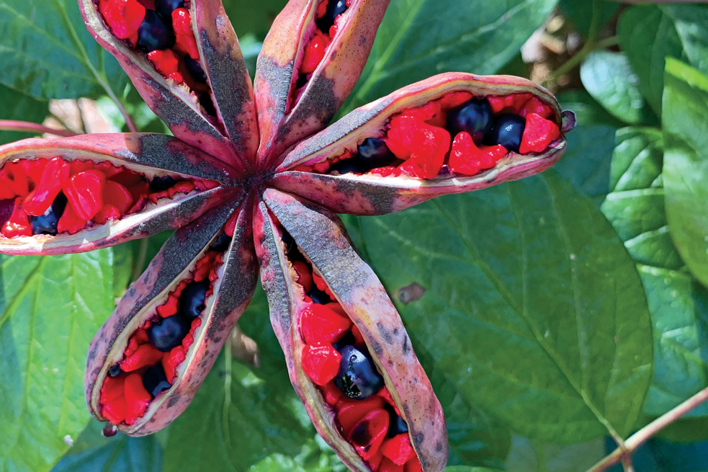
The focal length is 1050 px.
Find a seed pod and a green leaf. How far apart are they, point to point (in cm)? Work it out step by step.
Seed pod: pixel (402, 176), depth ≈ 14.0 cm
Green leaf: pixel (523, 305), depth ≈ 15.5 cm
Difference in the image plane ≈ 2.7 cm
Depth difference = 15.5 − 14.0 = 1.5 cm
Straight-line distance = √(difference in the image plane² + depth difference²) = √(2.7² + 1.5²) = 3.1 cm
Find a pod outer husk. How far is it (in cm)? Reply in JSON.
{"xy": [361, 313], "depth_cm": 13.4}
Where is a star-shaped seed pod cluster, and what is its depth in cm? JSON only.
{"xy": [256, 183], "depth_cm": 15.1}
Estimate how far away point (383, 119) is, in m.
0.140
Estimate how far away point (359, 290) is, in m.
0.136
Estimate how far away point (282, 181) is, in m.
0.148
